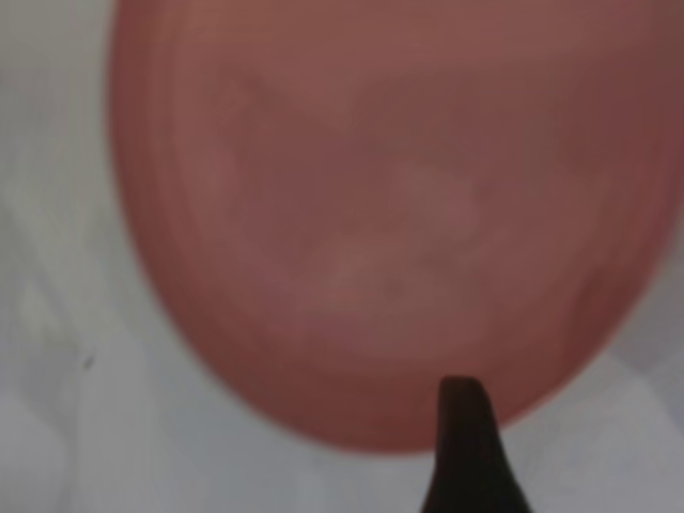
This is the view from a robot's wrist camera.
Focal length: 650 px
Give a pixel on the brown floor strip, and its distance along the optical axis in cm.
I'd need a view that shows the brown floor strip, and this one doesn't.

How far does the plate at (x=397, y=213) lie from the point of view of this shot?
21.0 cm

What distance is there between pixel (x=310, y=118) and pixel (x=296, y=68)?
1.7 cm

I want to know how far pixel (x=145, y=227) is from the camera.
26.8 cm

